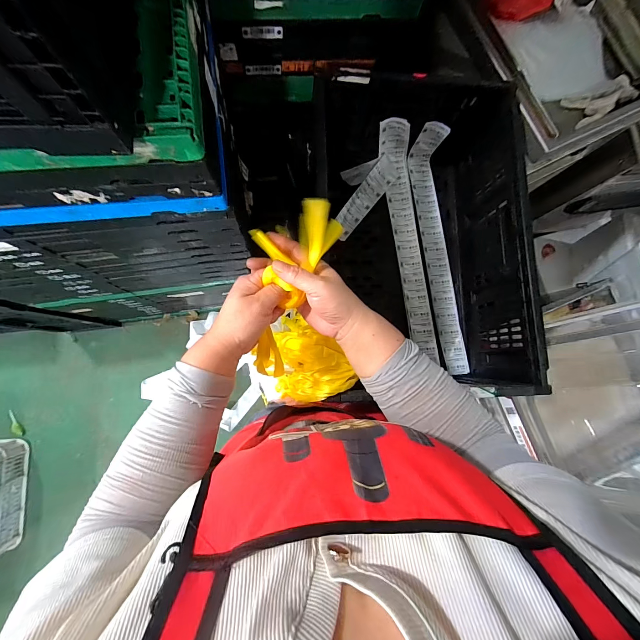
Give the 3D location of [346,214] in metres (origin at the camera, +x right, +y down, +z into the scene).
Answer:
(0.063, -0.251, 0.706)

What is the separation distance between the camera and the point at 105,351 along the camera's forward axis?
4.043 feet

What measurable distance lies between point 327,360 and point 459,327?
0.403 meters

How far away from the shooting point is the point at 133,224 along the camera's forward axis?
0.467 metres

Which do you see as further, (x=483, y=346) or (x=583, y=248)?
(x=583, y=248)

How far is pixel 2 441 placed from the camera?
1.084 m

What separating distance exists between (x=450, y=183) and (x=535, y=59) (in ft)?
1.101

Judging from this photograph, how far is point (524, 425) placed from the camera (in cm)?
64.4

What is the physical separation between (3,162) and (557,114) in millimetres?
993

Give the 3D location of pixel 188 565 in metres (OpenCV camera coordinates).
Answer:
(-0.073, 0.136, 0.164)

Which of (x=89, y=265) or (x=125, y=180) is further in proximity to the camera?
(x=89, y=265)

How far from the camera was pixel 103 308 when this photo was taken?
1.071 meters

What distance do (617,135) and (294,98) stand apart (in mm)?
864

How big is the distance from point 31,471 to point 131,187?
1385 mm

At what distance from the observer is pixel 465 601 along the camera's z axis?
15.6cm

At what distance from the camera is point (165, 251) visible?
588 millimetres

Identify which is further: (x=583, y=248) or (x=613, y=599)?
(x=583, y=248)

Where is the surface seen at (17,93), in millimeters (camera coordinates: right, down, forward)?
(-230, -172, 226)

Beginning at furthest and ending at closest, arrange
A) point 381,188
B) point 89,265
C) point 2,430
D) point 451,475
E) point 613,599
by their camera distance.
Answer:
point 2,430 > point 381,188 > point 89,265 > point 451,475 > point 613,599

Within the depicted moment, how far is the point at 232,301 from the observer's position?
0.325 m

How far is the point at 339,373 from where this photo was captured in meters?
0.466

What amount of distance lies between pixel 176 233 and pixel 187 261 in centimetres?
13.7

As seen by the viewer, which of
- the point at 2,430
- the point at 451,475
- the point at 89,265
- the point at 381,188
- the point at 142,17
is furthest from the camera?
the point at 2,430
